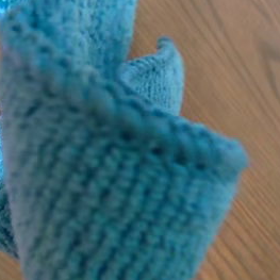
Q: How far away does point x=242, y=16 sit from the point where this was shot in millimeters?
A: Roughly 394 millimeters from the viewpoint.
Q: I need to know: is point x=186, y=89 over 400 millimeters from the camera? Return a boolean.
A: False
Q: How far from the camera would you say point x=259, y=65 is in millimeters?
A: 401 millimeters, roughly.
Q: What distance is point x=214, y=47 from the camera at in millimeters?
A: Somewhere near 367 millimeters.
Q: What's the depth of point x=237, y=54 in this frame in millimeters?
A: It's about 385 millimeters away.
